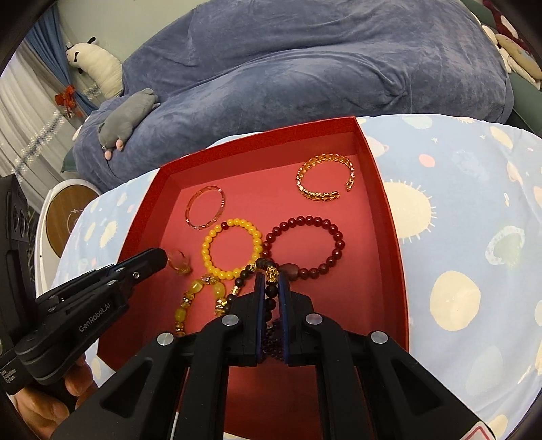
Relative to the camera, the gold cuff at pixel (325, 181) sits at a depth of 195 mm.
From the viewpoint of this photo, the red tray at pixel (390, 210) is 107 mm away.
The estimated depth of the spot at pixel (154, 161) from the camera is 785 mm.
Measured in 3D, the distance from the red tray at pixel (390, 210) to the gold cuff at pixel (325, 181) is 97 mm.
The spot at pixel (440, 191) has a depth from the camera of 147 mm.
